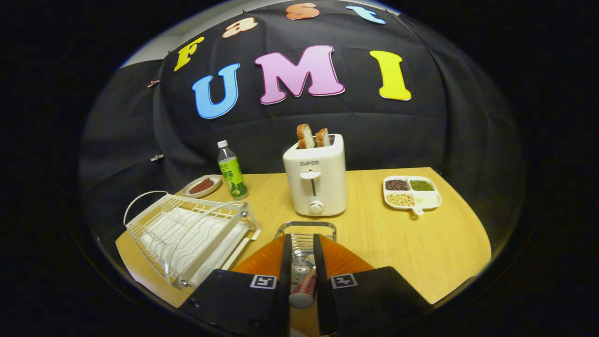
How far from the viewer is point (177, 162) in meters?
0.76

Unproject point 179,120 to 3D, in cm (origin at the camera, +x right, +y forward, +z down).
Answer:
(-75.2, 63.8, -37.8)

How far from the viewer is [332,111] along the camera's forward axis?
53.5 cm

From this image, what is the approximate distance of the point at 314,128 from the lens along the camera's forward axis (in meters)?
0.57

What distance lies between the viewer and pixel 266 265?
0.08m

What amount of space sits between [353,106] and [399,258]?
0.57 m

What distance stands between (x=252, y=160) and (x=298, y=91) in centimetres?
40.4

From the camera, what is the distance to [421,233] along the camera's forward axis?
0.685 ft

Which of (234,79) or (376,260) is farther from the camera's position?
(234,79)

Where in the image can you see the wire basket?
[305, 228]

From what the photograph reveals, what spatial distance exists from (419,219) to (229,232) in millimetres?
372

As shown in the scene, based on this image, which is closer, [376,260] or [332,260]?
[332,260]

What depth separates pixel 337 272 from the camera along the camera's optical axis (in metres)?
0.07

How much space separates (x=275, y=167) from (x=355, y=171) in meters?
0.35

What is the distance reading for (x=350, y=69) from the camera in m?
0.45

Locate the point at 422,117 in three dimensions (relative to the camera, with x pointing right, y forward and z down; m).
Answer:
(0.523, 0.477, -0.289)

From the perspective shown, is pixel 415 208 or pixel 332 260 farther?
pixel 415 208

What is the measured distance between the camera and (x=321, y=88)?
0.50 m
